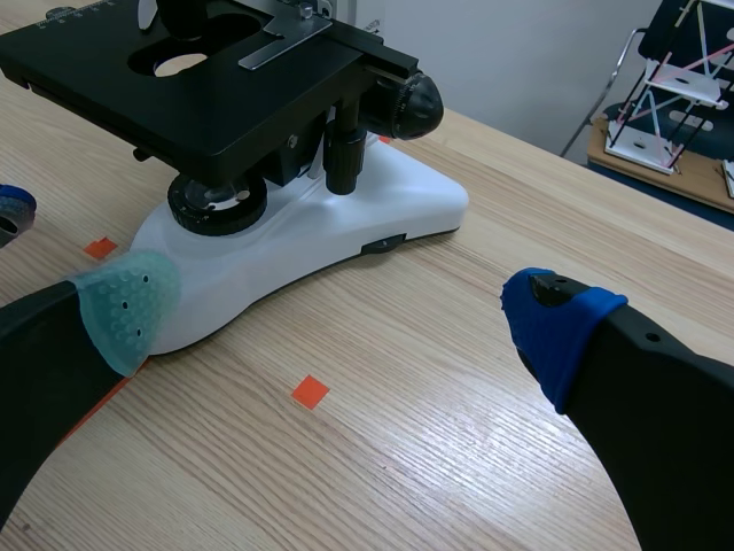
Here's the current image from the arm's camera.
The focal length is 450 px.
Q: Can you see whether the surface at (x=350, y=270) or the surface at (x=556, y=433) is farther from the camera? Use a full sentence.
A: Comparing the surface at (x=556, y=433) and the surface at (x=350, y=270), the more distant object is the surface at (x=350, y=270).
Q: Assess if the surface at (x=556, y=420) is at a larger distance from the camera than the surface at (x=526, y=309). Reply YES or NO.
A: YES
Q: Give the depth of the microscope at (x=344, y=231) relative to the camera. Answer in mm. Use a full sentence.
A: The estimated depth of the microscope at (x=344, y=231) from the camera is 345 mm.
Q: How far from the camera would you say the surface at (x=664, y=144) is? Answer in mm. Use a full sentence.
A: The camera is separated from the surface at (x=664, y=144) by 1096 mm.
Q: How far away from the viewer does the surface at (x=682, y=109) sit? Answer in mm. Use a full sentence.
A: From the viewpoint of this photo, the surface at (x=682, y=109) is 1081 mm away.
